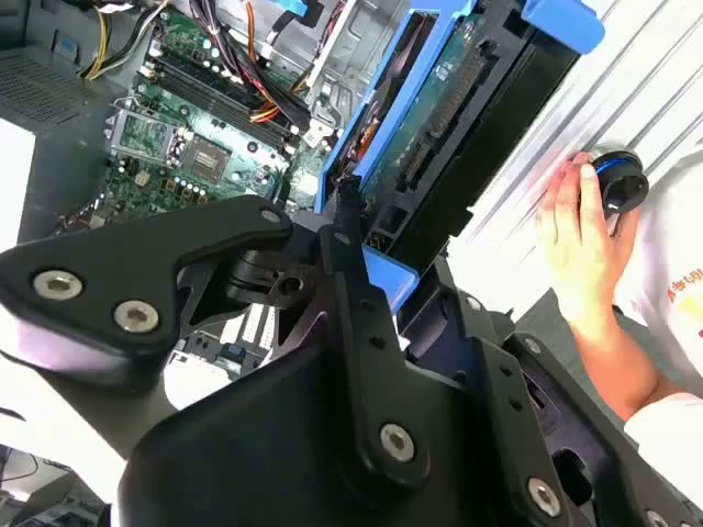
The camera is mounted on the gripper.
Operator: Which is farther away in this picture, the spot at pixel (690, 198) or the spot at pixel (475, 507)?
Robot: spot at pixel (690, 198)
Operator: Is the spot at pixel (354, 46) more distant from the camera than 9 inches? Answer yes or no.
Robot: Yes
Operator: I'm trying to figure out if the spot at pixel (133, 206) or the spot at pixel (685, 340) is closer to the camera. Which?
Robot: spot at pixel (133, 206)
